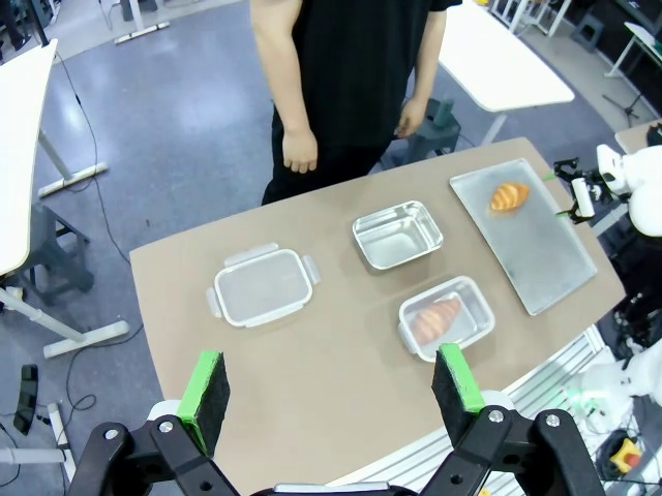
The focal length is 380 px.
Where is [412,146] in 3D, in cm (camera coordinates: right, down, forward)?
(39.2, -51.6, 172.8)

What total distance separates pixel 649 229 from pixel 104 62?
3.382m

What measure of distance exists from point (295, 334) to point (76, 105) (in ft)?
8.418

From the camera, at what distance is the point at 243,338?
2.359 feet

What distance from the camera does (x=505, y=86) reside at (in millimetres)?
1194

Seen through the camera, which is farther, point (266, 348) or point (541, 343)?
point (541, 343)

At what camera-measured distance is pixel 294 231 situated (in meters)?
0.832

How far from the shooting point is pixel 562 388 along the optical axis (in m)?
0.860

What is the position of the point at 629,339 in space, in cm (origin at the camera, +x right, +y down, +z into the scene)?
(181.5, 52.2, 172.2)

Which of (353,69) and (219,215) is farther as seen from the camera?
(219,215)

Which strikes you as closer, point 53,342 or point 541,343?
point 541,343

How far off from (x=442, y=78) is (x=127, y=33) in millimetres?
2697

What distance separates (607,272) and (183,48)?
3.006m

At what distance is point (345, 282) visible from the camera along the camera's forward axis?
2.598 feet

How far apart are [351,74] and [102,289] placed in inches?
62.00

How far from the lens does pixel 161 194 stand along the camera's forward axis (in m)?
1.875

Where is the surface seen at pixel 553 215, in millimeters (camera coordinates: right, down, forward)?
(639, -109, 941)

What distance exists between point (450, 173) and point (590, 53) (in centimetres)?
452.2

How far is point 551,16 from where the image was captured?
3694mm

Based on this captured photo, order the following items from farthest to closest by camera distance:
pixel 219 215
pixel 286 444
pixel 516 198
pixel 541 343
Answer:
1. pixel 219 215
2. pixel 516 198
3. pixel 541 343
4. pixel 286 444

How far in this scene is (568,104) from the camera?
274.1 centimetres

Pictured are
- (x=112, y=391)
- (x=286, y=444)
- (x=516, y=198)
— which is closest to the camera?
(x=286, y=444)

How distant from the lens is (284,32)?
0.612 m
